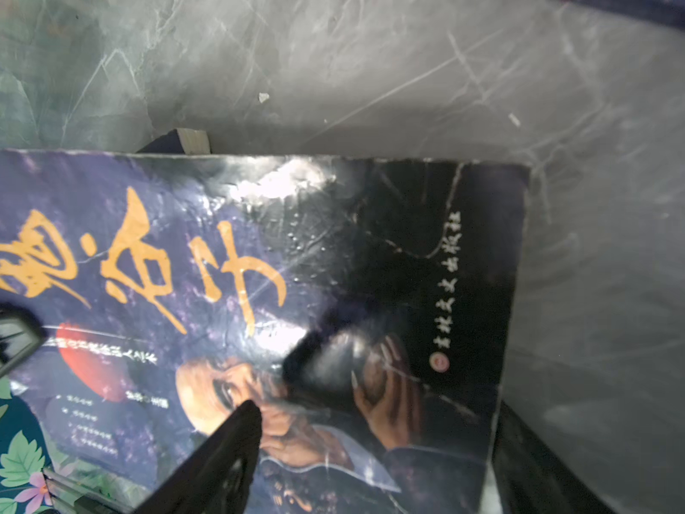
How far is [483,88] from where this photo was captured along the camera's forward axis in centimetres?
7.5

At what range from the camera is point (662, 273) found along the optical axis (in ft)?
0.201

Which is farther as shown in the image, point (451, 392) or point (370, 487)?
point (370, 487)

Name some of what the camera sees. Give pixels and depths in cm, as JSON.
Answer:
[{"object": "cover", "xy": [251, 267], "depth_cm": 9.0}]

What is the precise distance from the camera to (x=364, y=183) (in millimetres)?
71

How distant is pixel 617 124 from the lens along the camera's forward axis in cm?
6.1

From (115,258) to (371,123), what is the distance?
0.325 ft

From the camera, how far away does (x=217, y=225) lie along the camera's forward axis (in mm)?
89

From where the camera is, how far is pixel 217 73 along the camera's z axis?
131 millimetres

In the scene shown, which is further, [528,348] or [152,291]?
[152,291]

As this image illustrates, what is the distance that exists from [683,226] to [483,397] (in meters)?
0.059

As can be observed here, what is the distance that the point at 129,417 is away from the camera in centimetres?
14.1

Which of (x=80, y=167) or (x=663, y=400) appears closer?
(x=663, y=400)

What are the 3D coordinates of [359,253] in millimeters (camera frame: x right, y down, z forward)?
(5, -1, 76)

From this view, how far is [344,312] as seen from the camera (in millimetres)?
83

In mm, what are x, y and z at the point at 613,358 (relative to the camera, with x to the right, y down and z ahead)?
(71, 25, 70)

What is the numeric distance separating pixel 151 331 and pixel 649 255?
0.155 meters

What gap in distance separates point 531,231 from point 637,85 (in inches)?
1.46
